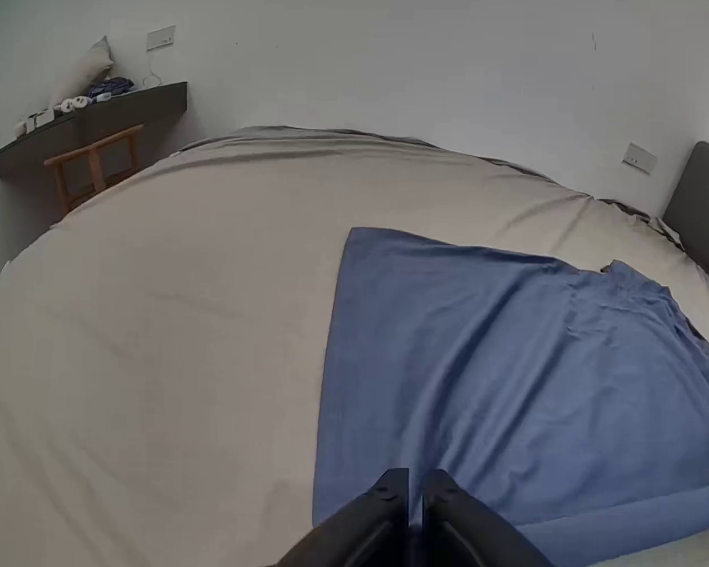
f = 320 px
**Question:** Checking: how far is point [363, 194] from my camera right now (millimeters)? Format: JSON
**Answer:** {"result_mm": 638}

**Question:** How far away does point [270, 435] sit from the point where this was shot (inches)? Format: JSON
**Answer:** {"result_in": 8.9}

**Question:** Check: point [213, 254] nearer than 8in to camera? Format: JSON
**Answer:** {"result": false}

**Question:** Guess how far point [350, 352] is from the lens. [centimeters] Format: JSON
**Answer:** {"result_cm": 29.8}

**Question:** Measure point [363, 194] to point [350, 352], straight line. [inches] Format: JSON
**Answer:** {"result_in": 16.5}

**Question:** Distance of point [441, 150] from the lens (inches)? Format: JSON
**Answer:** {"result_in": 44.7}

